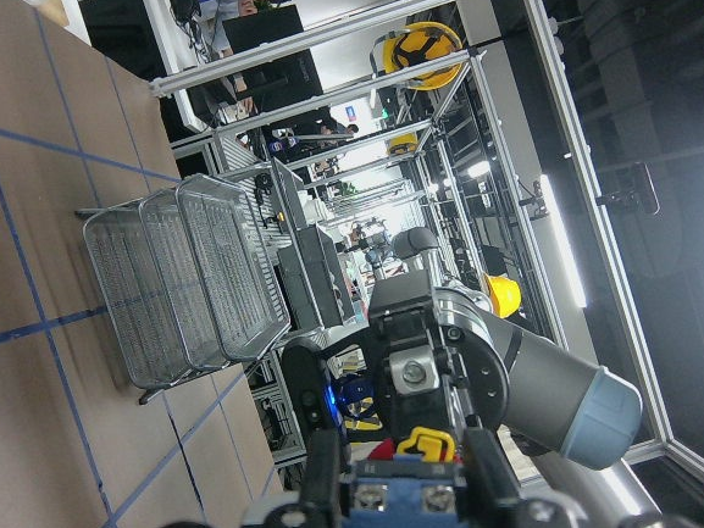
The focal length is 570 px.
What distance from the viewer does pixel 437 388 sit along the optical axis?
21.3 centimetres

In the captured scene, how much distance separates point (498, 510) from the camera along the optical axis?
11.8cm

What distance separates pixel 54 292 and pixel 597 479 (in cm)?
63.5

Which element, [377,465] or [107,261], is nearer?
[377,465]

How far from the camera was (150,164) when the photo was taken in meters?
1.177

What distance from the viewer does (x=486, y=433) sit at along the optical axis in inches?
6.15

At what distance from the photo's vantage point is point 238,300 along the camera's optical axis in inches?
35.48

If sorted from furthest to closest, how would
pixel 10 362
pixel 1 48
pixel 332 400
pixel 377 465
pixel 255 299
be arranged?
1. pixel 255 299
2. pixel 1 48
3. pixel 10 362
4. pixel 332 400
5. pixel 377 465

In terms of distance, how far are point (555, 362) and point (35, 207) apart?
2.071ft

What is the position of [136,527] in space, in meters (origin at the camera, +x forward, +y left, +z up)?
(0.709, 0.270, -0.330)

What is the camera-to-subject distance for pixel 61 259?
28.63 inches

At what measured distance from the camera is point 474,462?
142mm

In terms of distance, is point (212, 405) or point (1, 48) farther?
point (212, 405)

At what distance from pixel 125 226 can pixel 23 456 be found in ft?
1.312

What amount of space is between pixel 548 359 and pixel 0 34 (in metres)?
0.786

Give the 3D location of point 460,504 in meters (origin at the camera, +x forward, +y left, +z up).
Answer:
(0.127, -0.024, -0.054)

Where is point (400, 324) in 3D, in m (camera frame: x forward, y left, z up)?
(0.234, -0.020, -0.025)

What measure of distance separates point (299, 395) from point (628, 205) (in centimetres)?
128.5

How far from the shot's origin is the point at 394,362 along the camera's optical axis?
0.221 m

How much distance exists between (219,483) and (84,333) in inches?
16.90

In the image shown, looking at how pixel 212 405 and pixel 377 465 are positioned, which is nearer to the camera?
pixel 377 465

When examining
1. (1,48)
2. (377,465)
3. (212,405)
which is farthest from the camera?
(212,405)

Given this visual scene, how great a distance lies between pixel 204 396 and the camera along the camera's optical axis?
1076 millimetres
